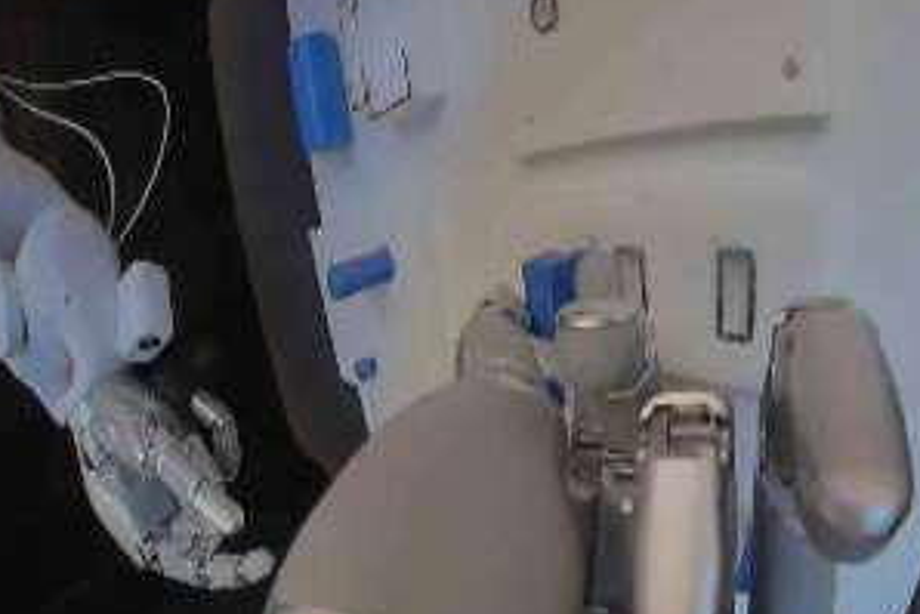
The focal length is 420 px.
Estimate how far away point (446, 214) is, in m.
0.197
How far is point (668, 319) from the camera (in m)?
0.136
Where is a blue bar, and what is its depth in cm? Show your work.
Pixel: (316, 72)
Edges: (309, 36), (327, 149)
Size in pixels = sqrt((327 - 309)**2 + (149 - 36)**2) = 114 px
True size ~ 5.8 cm
Distance from the camera = focal length * true size / size in pixels = 420 * 5.8 / 114 = 21.4 cm
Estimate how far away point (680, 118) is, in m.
0.111
